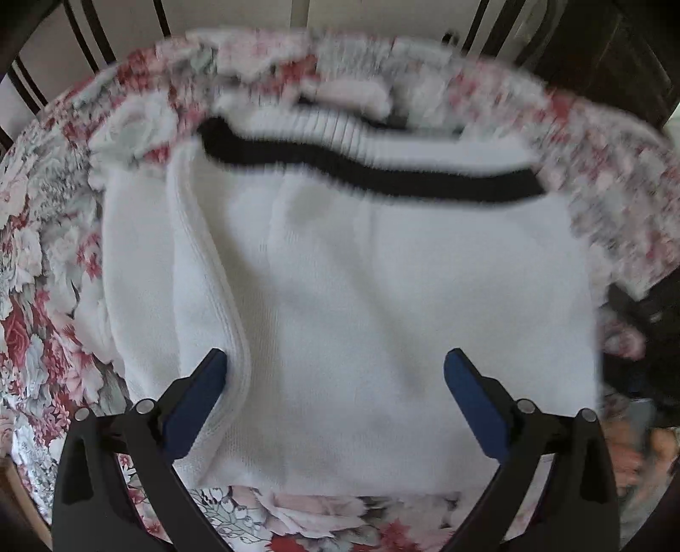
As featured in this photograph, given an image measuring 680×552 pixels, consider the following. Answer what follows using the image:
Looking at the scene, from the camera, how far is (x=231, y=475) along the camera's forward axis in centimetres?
10.6

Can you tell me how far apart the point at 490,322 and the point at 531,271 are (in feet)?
0.185

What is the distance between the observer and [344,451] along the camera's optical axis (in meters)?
0.121

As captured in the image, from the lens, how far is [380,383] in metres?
0.136

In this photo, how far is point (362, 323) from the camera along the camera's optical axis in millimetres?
145

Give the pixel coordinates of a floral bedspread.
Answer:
[46, 263]

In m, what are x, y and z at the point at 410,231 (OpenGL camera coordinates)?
(0.051, 0.033, -0.166)

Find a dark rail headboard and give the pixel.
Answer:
(85, 38)

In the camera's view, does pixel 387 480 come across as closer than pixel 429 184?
Yes

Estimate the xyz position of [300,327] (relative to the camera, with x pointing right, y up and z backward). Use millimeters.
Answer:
(-19, -26, -142)

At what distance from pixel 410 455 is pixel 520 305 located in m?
0.125

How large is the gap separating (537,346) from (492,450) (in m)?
0.120

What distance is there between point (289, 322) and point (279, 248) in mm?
44

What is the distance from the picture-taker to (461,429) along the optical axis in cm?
12.5

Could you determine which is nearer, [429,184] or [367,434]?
[367,434]

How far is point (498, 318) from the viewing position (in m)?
0.150

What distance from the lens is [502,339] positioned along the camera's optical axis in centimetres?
14.5

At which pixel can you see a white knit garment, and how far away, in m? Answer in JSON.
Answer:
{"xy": [361, 297], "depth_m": 0.148}

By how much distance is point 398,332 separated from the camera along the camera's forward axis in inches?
5.72

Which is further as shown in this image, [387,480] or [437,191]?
[437,191]
